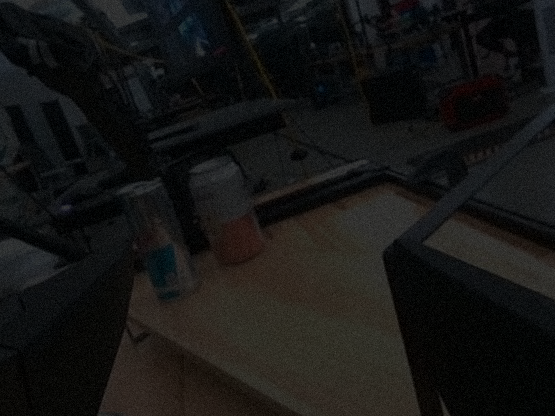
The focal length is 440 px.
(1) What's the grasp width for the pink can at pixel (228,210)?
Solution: 6.6 cm.
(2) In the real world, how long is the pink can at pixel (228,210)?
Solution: 13.1 cm.
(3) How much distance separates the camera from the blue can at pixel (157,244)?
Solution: 48.1 cm.
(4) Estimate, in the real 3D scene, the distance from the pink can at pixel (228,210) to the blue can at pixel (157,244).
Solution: 9.5 cm.
